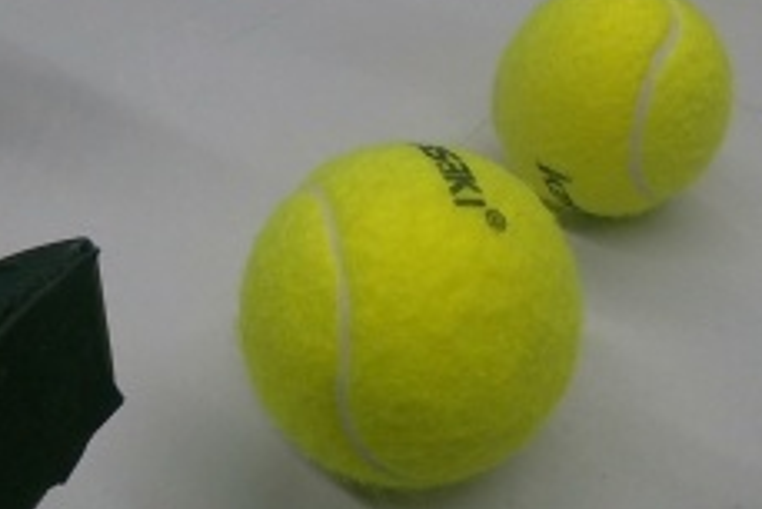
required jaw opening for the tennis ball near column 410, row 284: 6 cm
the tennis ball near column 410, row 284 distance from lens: 11 cm
